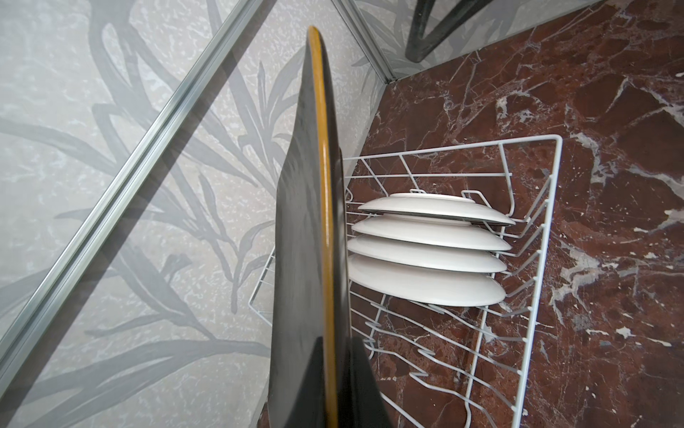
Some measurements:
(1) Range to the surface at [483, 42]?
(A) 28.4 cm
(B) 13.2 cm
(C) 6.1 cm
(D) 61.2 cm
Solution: (D) 61.2 cm
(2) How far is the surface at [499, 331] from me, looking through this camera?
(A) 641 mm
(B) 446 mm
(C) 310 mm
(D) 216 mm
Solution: (C) 310 mm
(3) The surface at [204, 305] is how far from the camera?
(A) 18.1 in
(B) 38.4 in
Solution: (A) 18.1 in
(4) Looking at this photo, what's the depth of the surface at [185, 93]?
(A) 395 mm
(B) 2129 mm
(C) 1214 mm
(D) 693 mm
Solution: (A) 395 mm
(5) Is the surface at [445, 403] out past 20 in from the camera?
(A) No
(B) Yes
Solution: (A) No
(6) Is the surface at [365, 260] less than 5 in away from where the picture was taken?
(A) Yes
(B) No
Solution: (B) No
